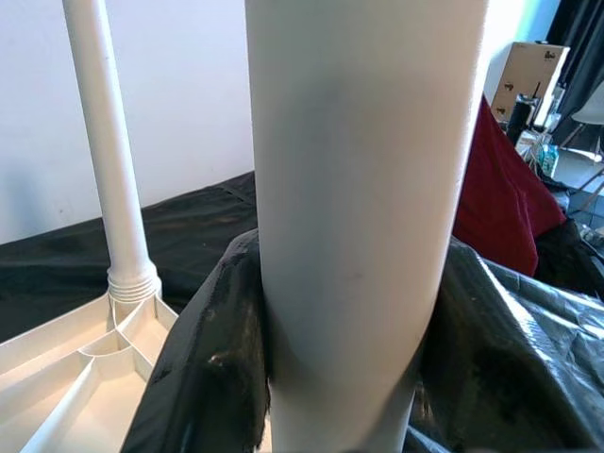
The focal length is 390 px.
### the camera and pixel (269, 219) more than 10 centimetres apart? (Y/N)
N.

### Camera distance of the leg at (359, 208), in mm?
It's roughly 56 millimetres from the lens.

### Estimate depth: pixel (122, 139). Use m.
0.387 metres from the camera.

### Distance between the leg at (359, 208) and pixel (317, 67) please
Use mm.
Around 21 millimetres.

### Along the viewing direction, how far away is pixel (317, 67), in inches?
That's 2.1 inches.

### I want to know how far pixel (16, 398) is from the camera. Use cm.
Depth: 34.5 centimetres.

